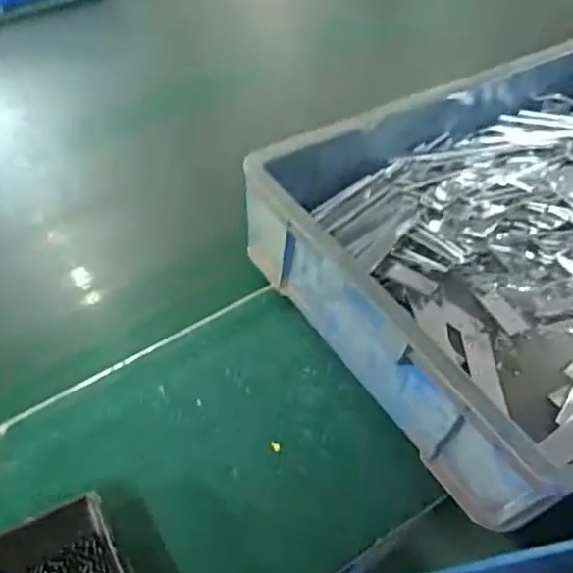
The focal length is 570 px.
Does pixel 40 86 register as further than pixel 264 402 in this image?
Yes

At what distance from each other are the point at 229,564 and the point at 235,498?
2.43 inches

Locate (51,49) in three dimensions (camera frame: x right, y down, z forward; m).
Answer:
(-0.450, -0.441, 1.116)

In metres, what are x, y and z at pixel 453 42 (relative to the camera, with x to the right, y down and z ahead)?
(0.369, -0.543, 1.492)

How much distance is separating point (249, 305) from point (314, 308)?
7.9 centimetres

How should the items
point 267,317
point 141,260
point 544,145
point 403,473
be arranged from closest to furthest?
1. point 403,473
2. point 267,317
3. point 544,145
4. point 141,260

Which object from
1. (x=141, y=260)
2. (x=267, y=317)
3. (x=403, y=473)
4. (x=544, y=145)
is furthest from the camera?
(x=141, y=260)

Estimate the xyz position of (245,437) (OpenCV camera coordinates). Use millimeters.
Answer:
(-40, 147, 540)

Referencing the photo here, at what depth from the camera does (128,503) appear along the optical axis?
474 millimetres

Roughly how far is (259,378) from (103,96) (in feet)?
2.601

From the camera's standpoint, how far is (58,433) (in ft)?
1.699

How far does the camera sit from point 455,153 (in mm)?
733

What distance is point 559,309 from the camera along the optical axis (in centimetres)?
70.3

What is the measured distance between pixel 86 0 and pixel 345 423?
1.053 metres

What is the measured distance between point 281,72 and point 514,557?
3.537ft

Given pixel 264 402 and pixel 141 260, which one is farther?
pixel 141 260

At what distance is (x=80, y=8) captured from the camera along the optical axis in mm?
1185

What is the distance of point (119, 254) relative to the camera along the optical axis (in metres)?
0.806

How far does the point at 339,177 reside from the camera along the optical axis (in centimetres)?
69.3

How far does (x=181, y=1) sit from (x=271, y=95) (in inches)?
10.59

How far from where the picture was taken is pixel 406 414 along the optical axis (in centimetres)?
53.4

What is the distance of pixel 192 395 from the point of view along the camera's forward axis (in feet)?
1.835
